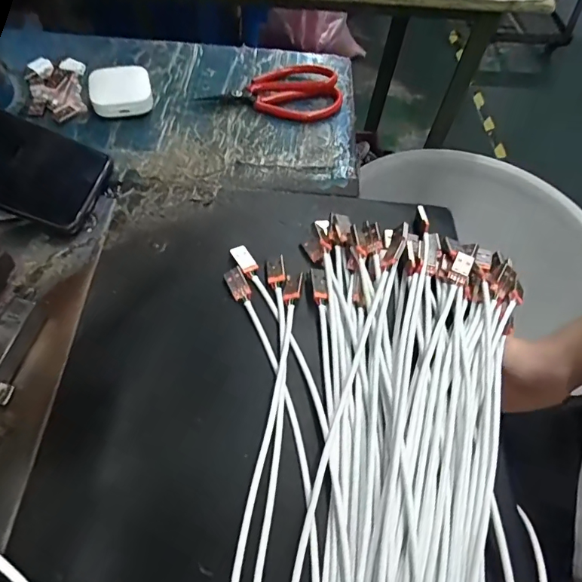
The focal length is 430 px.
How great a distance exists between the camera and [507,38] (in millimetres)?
1846

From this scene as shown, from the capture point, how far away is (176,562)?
0.211 meters

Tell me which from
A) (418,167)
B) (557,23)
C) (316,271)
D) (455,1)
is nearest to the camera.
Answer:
(316,271)

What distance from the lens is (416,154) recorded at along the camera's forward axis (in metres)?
0.811

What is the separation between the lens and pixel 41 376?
25.3 centimetres

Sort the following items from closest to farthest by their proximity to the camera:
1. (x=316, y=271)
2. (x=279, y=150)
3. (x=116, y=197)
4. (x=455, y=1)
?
(x=316, y=271)
(x=116, y=197)
(x=279, y=150)
(x=455, y=1)

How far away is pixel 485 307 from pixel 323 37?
2.002 metres

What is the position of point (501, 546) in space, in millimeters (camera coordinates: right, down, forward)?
(104, 127, 215)

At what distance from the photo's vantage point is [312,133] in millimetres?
377

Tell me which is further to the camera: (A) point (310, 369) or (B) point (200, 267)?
(B) point (200, 267)

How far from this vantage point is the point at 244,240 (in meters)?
0.308

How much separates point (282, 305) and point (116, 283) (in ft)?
0.371

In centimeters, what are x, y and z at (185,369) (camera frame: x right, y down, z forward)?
(-6.5, 4.8, 26.8)

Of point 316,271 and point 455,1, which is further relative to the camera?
point 455,1

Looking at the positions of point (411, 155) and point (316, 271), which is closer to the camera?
point (316, 271)

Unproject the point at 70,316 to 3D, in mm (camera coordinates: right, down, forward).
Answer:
(-141, 16, 276)

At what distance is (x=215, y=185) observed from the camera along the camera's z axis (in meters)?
0.337

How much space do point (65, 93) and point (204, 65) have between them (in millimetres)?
128

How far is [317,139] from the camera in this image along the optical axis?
372 mm

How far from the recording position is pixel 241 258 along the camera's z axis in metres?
0.298

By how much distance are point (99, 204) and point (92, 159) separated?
0.036 m

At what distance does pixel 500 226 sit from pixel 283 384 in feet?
2.364

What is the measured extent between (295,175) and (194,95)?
128 millimetres
